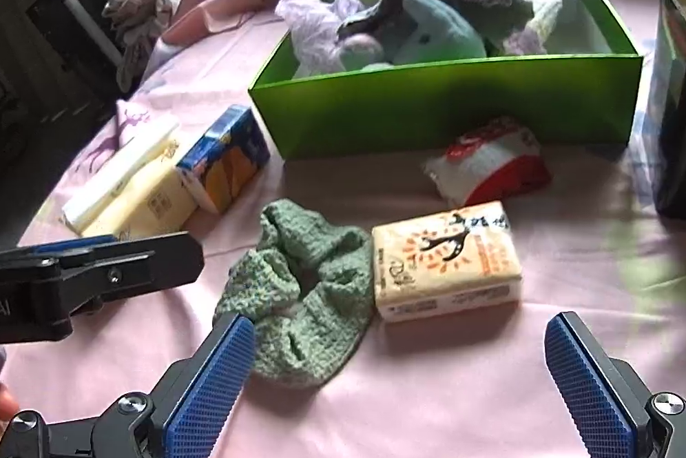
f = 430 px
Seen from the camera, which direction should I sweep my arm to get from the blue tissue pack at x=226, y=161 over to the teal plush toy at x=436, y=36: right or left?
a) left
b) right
b
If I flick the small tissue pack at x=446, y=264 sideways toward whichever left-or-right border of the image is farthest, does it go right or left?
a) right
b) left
b
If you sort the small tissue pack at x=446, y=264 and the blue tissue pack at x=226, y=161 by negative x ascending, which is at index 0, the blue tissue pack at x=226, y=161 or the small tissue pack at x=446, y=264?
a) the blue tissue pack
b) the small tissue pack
b
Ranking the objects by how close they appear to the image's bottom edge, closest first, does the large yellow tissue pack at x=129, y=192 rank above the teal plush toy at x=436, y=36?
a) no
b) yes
b
